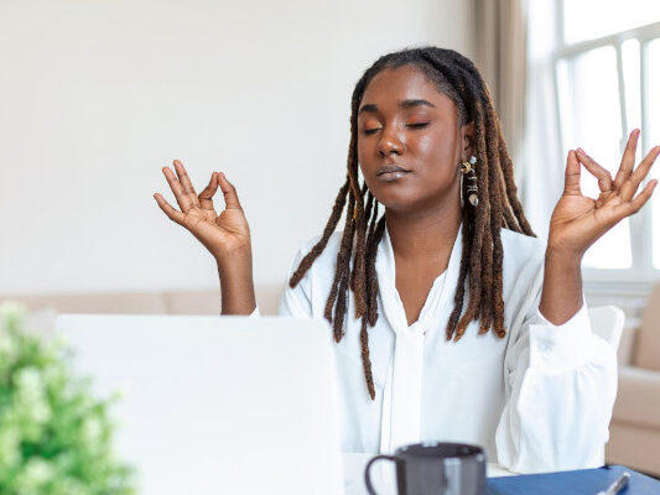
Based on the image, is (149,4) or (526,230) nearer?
(526,230)

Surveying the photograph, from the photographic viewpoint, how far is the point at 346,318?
1484 mm

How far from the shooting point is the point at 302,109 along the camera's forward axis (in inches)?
189

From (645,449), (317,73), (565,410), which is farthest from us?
(317,73)

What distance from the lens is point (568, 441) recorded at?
1217 mm

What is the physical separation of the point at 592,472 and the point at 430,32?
4.71 metres

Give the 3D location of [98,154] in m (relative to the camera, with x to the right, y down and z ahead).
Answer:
(-1.12, -0.45, 4.08)

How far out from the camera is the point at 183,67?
4364mm

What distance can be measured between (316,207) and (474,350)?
3.49 metres

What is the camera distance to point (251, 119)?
4604 millimetres

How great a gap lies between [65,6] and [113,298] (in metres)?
1.41

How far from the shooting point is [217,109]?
447cm

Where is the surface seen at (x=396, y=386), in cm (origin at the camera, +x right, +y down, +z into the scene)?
(11, 22, 135)

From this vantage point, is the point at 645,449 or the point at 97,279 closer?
the point at 645,449

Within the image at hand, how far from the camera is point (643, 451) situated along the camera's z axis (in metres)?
3.47

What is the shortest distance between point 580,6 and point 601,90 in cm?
56

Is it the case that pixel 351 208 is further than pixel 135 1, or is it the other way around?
pixel 135 1

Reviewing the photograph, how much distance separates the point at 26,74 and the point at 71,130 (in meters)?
0.32

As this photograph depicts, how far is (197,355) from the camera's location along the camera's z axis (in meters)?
0.63

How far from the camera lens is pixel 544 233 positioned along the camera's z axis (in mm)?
5345

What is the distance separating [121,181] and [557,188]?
2.66 meters

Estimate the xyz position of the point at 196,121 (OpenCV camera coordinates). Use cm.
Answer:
(-70, -66, 440)

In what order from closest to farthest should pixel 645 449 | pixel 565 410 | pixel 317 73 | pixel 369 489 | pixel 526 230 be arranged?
pixel 369 489 → pixel 565 410 → pixel 526 230 → pixel 645 449 → pixel 317 73
